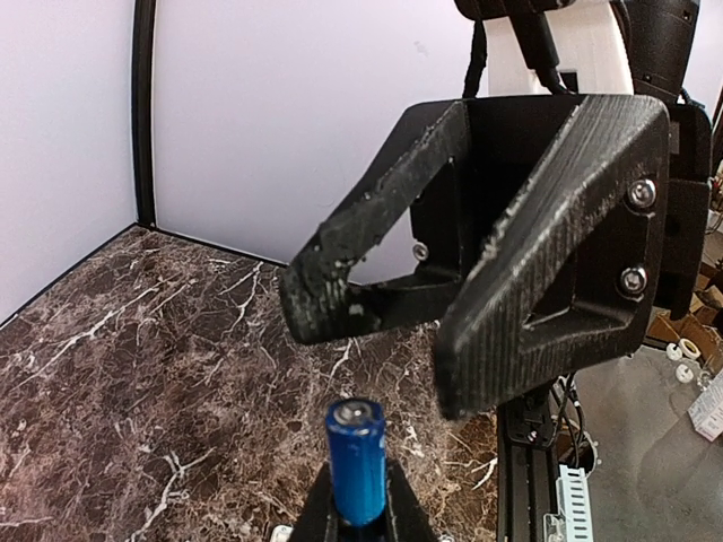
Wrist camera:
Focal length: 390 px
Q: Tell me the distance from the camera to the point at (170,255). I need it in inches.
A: 25.1
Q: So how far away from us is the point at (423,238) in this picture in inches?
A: 4.8
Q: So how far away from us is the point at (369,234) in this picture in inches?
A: 3.2
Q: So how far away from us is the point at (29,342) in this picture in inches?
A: 16.1
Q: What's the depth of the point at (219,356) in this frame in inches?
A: 18.7
